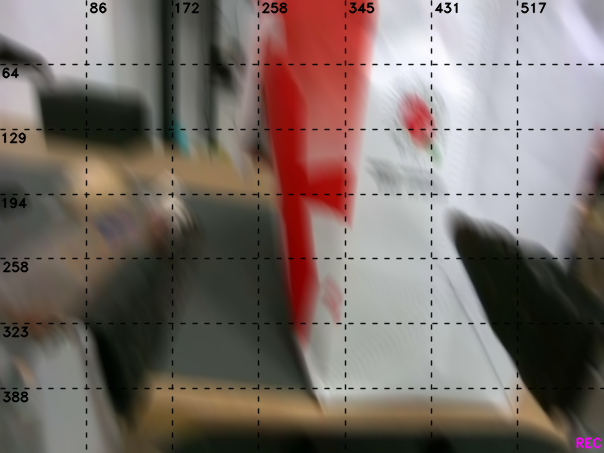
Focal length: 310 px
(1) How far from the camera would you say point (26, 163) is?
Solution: 60 centimetres.
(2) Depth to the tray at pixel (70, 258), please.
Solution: 35 centimetres.
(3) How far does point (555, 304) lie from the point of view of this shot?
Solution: 8 centimetres.
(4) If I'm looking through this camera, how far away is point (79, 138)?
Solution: 75 centimetres.
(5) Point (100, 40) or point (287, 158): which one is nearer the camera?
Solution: Point (287, 158).
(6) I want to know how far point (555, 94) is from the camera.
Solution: 23 centimetres.
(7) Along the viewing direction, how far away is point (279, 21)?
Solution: 27 centimetres.
